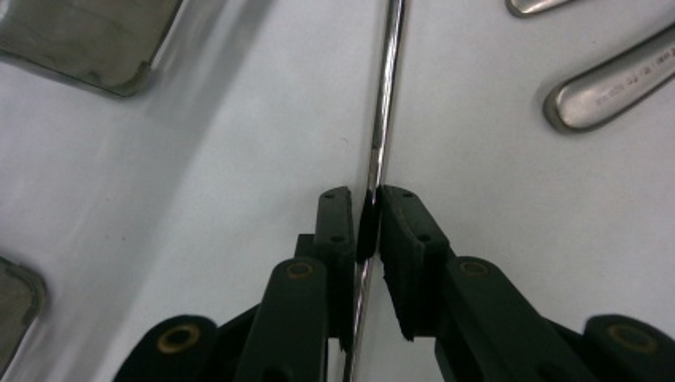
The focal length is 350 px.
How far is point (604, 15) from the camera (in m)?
0.11
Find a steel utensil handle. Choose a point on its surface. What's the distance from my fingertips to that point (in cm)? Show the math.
Where the fingertips would meet: pixel (366, 214), depth ~ 11.4 cm
Steel utensil handle: pixel (612, 89), depth ~ 10.7 cm
Ahead = object depth - fingertip depth = 10.7 - 11.4 = -0.7 cm
Right of the fingertips ~ 7.6 cm
Down from the fingertips ~ -3.9 cm
Distance = sqrt(ahead**2 + right**2 + down**2) = sqrt((-0.7)**2 + 7.6**2 + (-3.9)**2) = 8.6 cm
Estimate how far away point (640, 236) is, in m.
0.11
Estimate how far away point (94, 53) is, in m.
0.08
